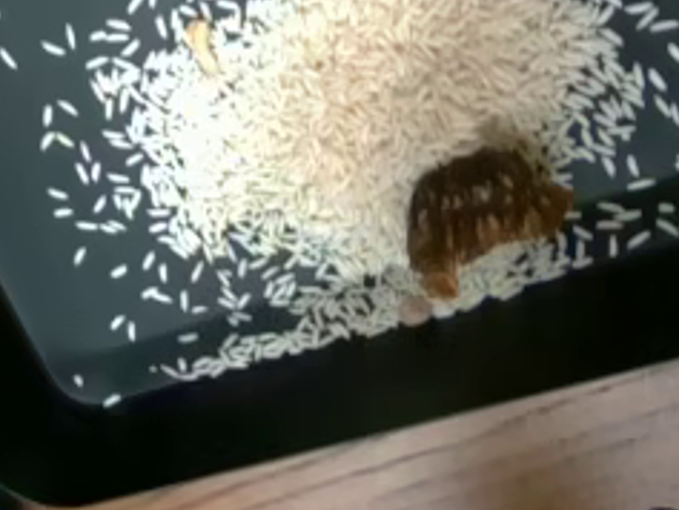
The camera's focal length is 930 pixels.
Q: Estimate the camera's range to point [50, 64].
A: 25cm
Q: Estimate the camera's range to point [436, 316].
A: 28cm
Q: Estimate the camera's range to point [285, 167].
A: 26cm
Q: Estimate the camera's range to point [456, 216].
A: 24cm
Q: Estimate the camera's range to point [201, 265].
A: 28cm
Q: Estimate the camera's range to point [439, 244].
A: 24cm
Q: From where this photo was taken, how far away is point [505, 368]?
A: 26cm
